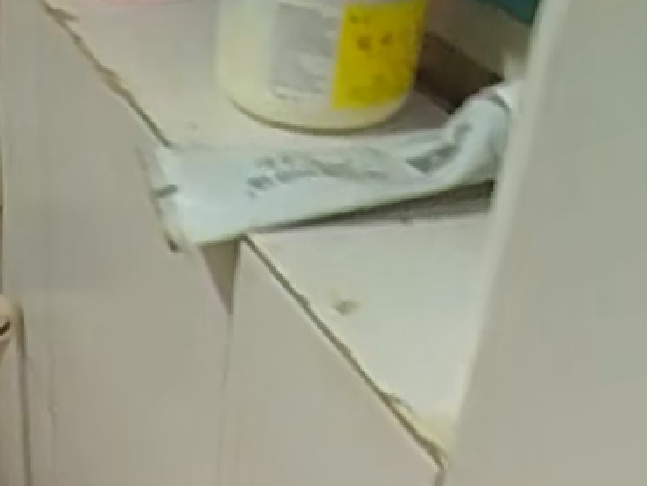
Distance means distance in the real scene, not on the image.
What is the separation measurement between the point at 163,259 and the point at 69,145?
0.363 feet

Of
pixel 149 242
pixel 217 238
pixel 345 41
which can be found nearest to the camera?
pixel 217 238

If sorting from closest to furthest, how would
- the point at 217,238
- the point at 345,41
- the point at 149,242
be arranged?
1. the point at 217,238
2. the point at 345,41
3. the point at 149,242

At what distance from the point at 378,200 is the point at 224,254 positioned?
5.6 centimetres

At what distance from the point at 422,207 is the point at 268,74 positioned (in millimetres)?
81

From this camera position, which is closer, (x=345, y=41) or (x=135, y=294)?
(x=345, y=41)

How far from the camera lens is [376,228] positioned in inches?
14.82

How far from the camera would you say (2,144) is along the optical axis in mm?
721

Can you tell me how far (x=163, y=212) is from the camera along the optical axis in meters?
0.37

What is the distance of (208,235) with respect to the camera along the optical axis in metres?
0.36

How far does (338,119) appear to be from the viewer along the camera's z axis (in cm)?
43.2

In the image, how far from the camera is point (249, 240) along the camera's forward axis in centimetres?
36.1

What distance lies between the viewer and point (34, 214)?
0.77m

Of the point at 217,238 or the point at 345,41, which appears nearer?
the point at 217,238

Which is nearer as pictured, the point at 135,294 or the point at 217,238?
the point at 217,238

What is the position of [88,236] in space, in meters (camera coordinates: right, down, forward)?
(-0.166, -0.005, 0.768)

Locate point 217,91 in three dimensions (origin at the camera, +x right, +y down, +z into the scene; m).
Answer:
(-0.043, -0.060, 0.447)

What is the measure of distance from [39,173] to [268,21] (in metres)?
0.37

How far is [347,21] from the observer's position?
411 millimetres

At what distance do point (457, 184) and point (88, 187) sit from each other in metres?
0.40

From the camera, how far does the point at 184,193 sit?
372 mm

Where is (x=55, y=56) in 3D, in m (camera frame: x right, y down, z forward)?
(-0.155, -0.107, 0.636)
